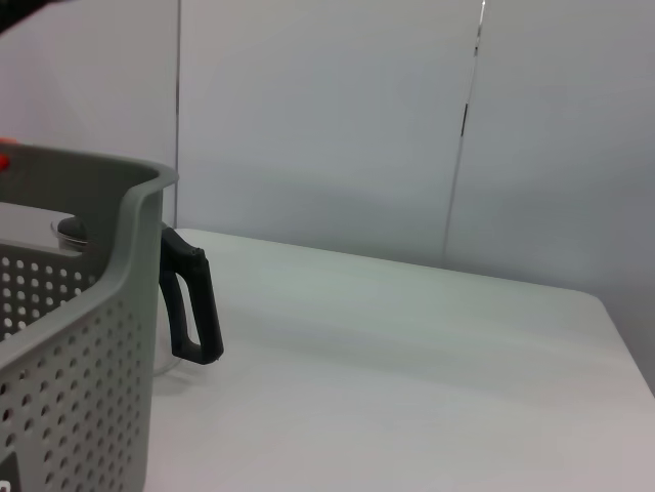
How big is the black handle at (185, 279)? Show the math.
Actual size ≈ 10.3 cm
Opposite edges: (177, 233), (200, 363)
Apparent size = √((200 - 177)² + (363 - 233)²) = 132 px
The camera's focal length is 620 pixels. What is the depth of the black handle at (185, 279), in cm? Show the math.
Distance = focal length × actual size / apparent size = 620 × 10.3 / 132 = 48.4 cm
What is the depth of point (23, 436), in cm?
22.7
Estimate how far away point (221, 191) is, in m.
0.89
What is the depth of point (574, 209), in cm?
80.8
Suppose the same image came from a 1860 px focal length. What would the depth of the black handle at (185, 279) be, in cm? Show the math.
Distance = focal length × actual size / apparent size = 1860 × 10.3 / 132 = 145.1 cm
